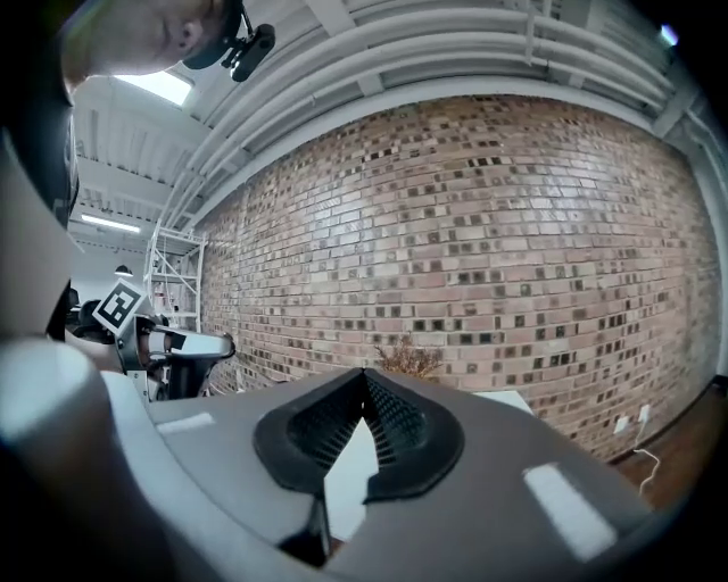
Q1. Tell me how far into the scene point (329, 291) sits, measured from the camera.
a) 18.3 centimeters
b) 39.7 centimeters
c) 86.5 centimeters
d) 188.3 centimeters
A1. c

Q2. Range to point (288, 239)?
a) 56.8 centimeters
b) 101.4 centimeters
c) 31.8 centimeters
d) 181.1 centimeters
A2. b

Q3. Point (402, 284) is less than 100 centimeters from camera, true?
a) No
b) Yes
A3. b

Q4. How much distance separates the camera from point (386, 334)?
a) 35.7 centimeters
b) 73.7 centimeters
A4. b

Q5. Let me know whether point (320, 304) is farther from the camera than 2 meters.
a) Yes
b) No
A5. b

